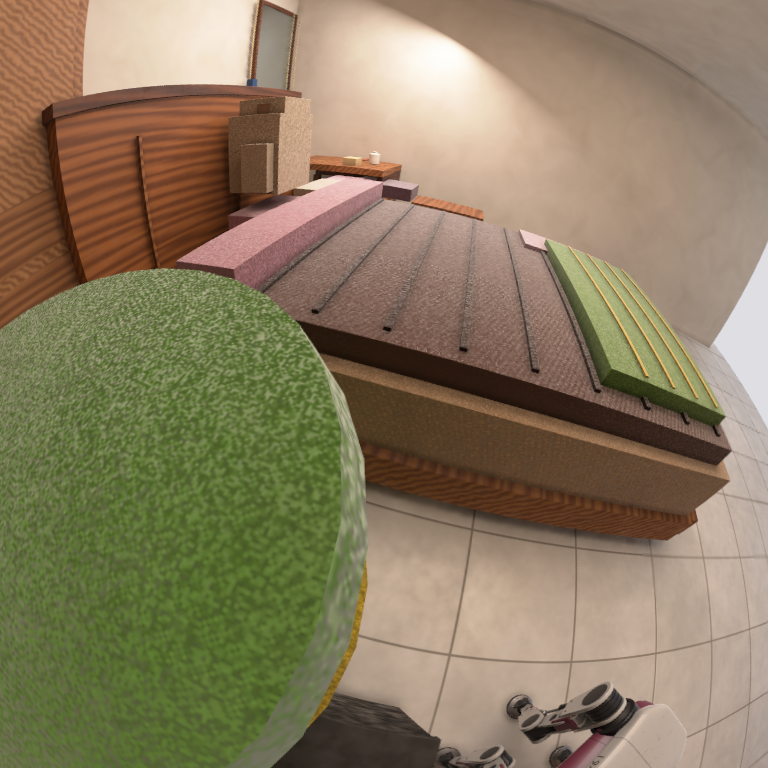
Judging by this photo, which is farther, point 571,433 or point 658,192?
point 658,192

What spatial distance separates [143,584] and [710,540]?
2428mm

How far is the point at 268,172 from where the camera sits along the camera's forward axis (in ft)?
4.347

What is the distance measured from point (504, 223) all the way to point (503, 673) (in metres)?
3.675

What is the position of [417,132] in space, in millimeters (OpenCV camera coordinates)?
(340, -2552, 2663)

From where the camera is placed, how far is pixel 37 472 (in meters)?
0.147

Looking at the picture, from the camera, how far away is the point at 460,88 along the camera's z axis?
2231mm

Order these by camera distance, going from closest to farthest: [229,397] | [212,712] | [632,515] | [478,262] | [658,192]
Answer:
[212,712] → [229,397] → [632,515] → [478,262] → [658,192]

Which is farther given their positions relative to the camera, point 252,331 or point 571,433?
point 571,433

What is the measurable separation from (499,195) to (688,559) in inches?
136.50

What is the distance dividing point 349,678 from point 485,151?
12.874 feet

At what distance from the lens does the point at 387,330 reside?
0.916 metres

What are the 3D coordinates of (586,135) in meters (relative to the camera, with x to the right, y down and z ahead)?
(1.997, -2.451, 2.161)

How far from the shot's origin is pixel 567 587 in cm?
100.3

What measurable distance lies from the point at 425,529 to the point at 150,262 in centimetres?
167.6

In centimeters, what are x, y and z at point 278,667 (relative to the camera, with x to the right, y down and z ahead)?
(-5.2, 13.9, 11.4)

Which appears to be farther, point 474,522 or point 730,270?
point 730,270

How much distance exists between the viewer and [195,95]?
945 mm

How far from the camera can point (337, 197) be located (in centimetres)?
153.5

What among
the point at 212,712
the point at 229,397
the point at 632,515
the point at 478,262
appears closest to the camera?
the point at 212,712

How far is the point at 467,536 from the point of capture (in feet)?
3.800

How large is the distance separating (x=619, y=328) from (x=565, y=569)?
992 mm

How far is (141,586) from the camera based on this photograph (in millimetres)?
125
